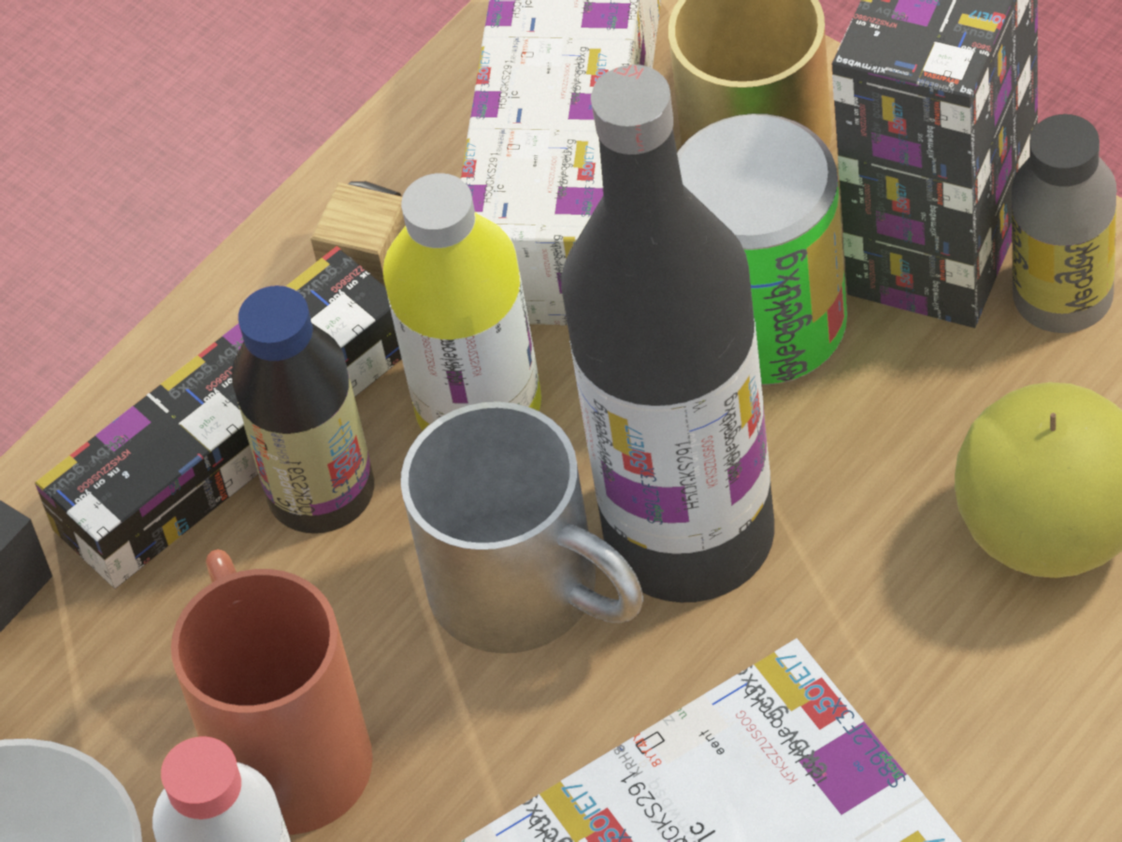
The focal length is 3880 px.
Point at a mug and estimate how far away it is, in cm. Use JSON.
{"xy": [500, 498], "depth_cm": 171.5}
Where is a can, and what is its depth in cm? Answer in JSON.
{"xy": [778, 232], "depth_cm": 166.3}
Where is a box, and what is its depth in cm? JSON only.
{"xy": [198, 433], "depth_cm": 171.9}
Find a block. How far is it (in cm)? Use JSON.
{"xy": [359, 226], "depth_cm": 178.4}
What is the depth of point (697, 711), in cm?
163.5
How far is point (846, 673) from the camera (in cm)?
166.2
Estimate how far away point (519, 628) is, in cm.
166.9
